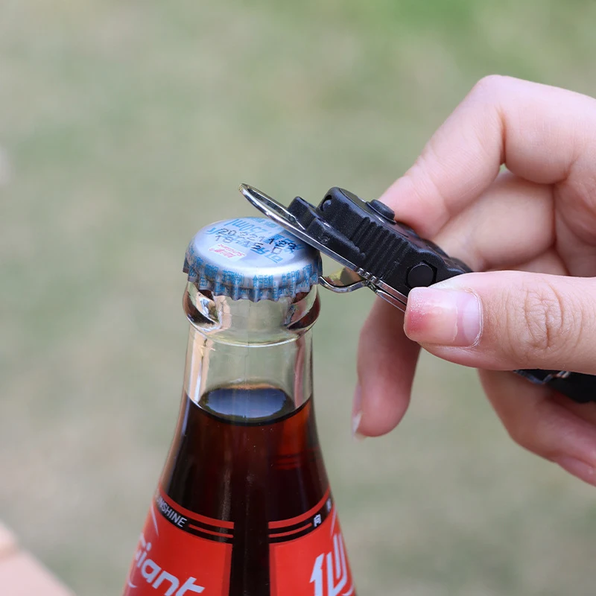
width of the bottle neck - 0.028 metres.
the bottle cap span - 0.030 metres.
